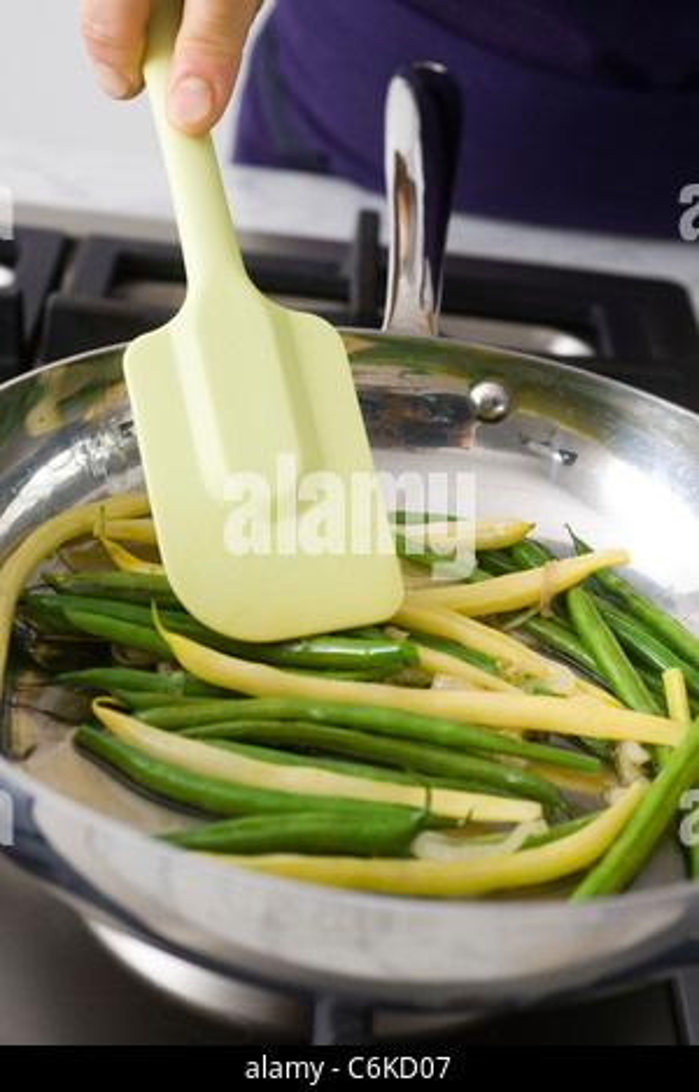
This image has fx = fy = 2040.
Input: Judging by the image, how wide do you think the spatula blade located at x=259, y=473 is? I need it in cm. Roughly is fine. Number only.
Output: 6
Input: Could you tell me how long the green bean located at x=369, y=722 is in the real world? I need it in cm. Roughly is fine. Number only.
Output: 12
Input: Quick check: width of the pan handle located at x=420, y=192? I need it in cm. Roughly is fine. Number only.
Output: 2
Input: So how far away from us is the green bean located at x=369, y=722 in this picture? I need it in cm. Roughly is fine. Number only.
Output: 53
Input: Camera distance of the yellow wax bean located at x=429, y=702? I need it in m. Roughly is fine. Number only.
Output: 0.54
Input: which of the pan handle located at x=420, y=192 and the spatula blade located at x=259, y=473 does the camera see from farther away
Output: pan handle
